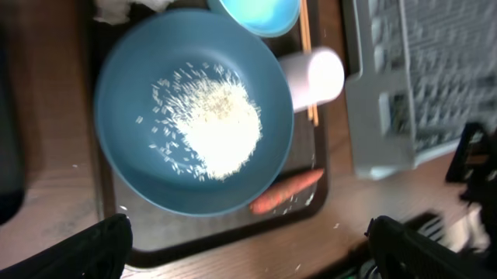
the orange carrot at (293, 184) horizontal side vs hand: Right
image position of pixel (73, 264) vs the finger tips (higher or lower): Lower
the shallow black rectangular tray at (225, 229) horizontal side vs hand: Left
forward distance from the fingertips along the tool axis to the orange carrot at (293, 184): 20.1 cm
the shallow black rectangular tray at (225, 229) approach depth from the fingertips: 15.7 cm
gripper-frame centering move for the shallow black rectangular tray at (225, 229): Left by 3.0 cm; down by 16.1 cm
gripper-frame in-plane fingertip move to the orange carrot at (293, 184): Right by 5.8 cm; down by 12.7 cm
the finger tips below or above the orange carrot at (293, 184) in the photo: Below
